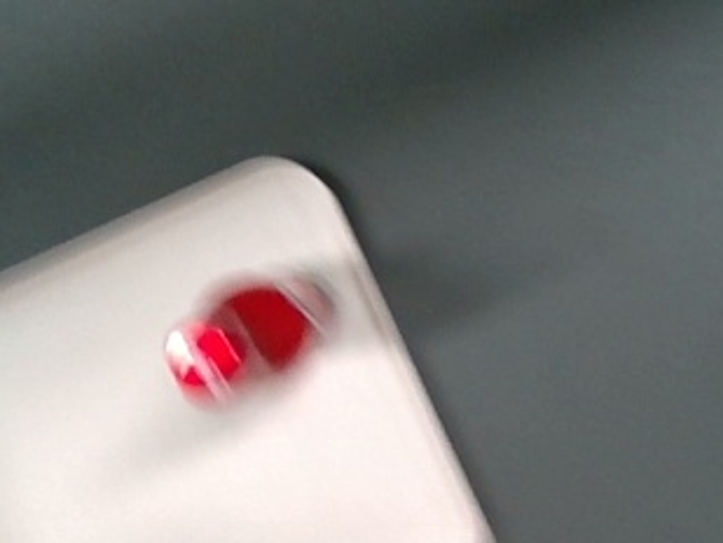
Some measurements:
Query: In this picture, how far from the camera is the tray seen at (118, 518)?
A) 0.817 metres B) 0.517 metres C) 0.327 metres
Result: B
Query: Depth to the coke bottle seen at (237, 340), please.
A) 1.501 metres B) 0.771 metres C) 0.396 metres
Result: C
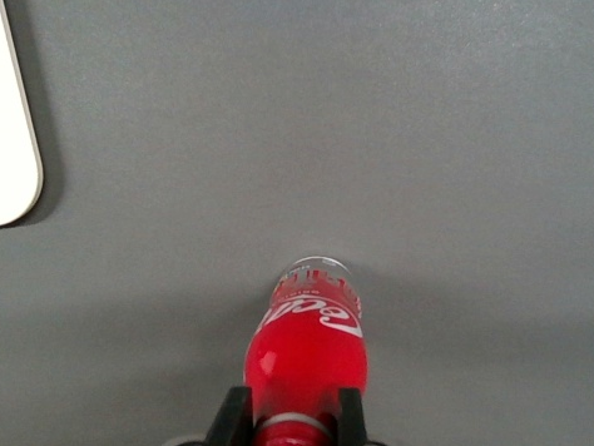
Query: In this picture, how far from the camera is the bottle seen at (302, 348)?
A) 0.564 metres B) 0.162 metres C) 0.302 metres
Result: B
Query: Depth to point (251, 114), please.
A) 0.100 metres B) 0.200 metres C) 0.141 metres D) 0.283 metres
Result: D
